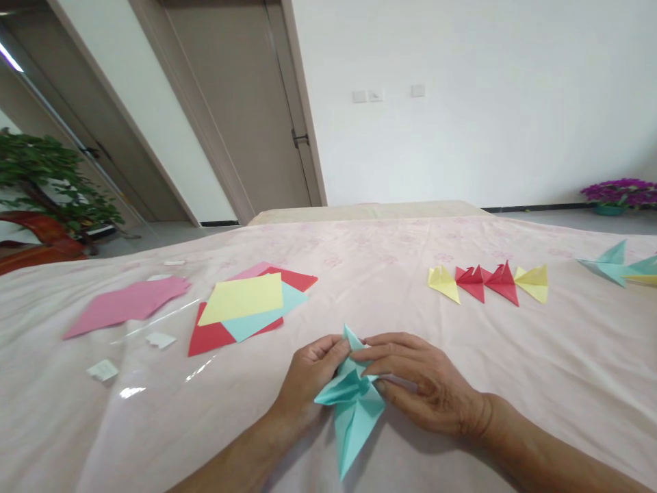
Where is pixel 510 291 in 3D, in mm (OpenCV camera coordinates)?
(363, 119, 389)

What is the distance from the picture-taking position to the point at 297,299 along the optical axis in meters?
0.46

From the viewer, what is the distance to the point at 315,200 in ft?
7.07

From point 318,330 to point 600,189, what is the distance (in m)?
2.65

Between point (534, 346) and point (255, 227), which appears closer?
point (534, 346)

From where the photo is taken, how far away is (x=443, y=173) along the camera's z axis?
1.89 m

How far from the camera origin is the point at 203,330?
41.9 cm

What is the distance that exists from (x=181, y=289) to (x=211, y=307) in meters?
0.13

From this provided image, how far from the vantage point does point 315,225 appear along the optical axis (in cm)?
83.5

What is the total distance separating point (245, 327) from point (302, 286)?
0.487ft

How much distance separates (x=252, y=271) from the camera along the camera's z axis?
0.59 metres

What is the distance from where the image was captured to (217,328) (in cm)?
41.6

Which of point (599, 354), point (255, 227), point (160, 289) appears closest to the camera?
point (599, 354)

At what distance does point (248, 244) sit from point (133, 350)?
0.42 m

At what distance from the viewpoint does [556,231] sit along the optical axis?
0.62m

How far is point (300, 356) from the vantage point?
27.1 cm

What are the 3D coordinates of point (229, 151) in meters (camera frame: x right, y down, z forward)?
(-0.835, -1.086, 1.916)

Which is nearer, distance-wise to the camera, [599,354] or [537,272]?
[599,354]

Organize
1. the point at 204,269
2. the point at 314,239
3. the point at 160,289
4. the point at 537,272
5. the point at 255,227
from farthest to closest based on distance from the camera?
the point at 255,227
the point at 314,239
the point at 204,269
the point at 160,289
the point at 537,272

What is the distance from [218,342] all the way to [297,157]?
1.96m

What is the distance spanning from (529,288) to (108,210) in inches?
115.36

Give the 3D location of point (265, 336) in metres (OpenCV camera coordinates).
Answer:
(-0.106, 0.204, 0.386)

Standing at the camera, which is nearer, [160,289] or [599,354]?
[599,354]
